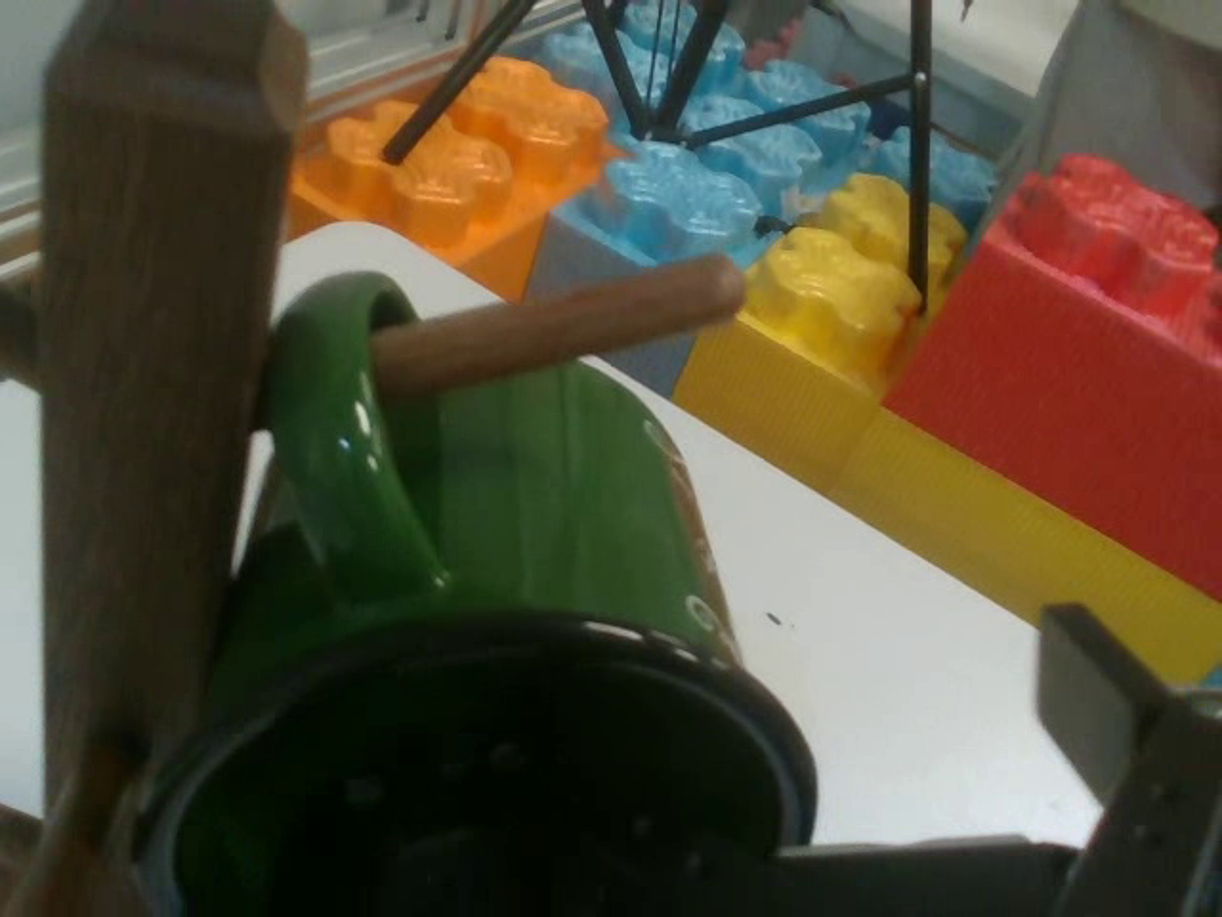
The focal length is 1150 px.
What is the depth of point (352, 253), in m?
0.633
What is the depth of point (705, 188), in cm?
95.2
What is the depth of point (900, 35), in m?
1.264
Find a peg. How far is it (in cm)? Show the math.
Location: (556, 329)
Edges: (376, 369), (744, 284)
Span in the image = √((744 - 376)² + (369 - 284)²) = 378 px
True span ≈ 4.6 cm
Depth = focal length × true span / span in the image = 1150 × 4.6 / 378 = 14.0 cm
